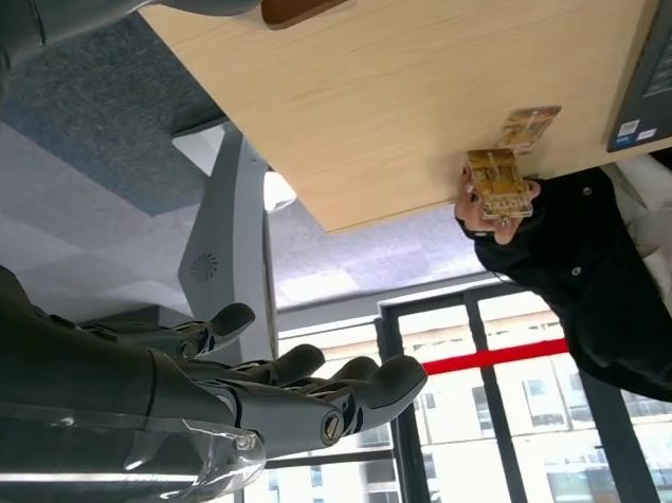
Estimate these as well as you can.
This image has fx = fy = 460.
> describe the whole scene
The view is tilted and shows an indoor room with a light wood table, grey carpet and large dark-framed windows. A person in a black top holds a gold-brown card-like item by the table edge, with a similar one on the tabletop and part of a laptop nearby. Dark robotic fingers reach in from the left.
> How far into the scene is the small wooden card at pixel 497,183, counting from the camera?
Close to 0.53 m.
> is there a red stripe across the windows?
Yes, a red stripe runs across the window glass.
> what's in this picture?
A dark robotic hand is in the foreground while a person in black sleeves holds a shiny gold-brown card-like item at the edge of a light wood table.
